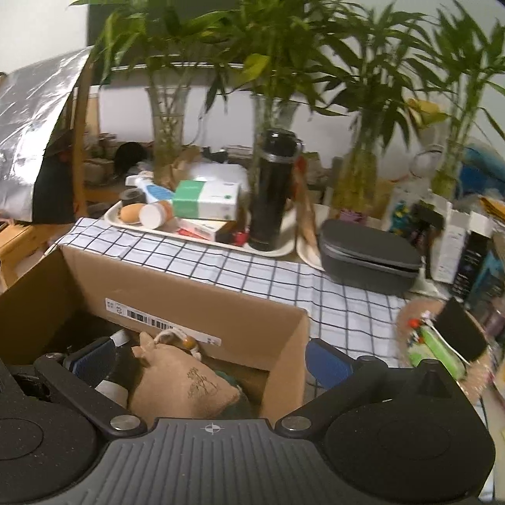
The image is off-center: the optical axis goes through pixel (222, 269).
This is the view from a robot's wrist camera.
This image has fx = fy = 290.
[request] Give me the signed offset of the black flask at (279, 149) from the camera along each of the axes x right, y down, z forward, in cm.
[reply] (11.5, -20.7, 46.0)
